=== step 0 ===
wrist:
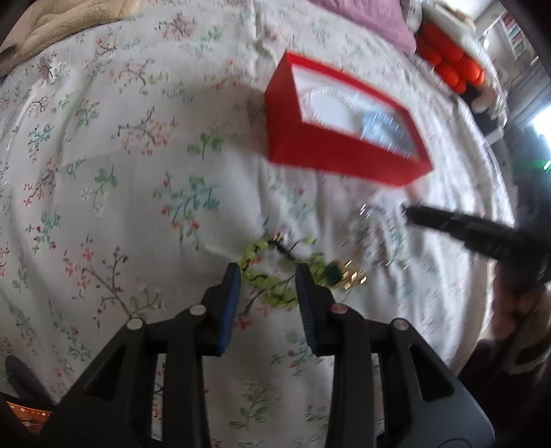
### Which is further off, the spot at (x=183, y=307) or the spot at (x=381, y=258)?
The spot at (x=381, y=258)

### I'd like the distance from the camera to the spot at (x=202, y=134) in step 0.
152 millimeters

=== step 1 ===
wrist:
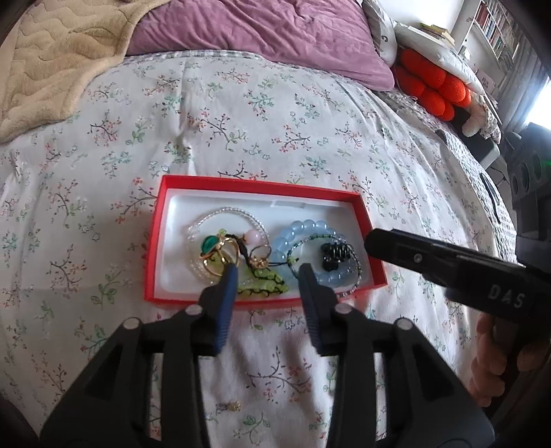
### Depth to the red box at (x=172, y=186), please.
154 millimeters

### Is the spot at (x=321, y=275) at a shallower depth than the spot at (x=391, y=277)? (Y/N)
Y

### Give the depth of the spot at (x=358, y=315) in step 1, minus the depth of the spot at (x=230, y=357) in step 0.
-45 millimeters

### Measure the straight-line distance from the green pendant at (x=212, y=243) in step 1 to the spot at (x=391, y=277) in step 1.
201 millimeters

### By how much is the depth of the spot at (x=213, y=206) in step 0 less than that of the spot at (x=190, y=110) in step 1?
102 millimeters

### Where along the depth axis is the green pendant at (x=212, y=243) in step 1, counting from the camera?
145 millimeters

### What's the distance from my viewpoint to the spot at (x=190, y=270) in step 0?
126 millimeters

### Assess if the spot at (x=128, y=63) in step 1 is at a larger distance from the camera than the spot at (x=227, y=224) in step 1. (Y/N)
Y

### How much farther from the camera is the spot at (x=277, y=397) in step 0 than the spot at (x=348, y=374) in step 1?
64 millimeters

